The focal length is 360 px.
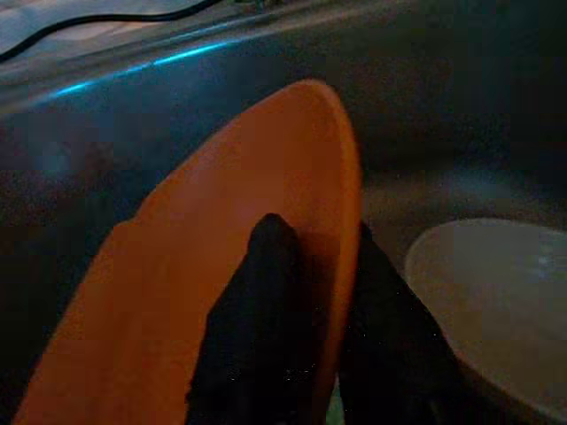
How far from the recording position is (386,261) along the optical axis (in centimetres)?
6.9

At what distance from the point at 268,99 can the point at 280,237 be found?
8.8 centimetres

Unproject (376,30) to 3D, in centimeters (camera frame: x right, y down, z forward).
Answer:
(6.7, -12.6, 25.0)

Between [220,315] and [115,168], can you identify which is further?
[115,168]

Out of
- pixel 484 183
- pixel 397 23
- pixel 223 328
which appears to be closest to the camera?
pixel 223 328

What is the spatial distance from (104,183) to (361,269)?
275 mm

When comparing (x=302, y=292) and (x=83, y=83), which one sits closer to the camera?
(x=302, y=292)

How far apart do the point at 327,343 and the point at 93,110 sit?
26.5 centimetres

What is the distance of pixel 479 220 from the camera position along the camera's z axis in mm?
276

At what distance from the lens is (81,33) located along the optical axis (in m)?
0.309

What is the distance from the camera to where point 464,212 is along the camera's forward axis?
29.6 centimetres

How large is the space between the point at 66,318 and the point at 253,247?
22.3 centimetres

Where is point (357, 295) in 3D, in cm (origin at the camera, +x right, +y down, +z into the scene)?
(1.4, 1.6, 6.3)

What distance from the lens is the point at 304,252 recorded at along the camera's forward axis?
0.277 ft

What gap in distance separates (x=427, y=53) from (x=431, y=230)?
13.1 cm

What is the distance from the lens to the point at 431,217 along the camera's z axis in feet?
0.984

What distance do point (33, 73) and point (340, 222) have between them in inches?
11.86

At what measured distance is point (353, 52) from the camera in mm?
258

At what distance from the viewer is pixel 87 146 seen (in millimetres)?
270

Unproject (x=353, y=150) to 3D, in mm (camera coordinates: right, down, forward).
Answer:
(16, -13, 81)

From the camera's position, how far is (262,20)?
0.261 meters

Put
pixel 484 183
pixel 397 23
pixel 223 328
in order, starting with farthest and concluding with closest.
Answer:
1. pixel 484 183
2. pixel 397 23
3. pixel 223 328
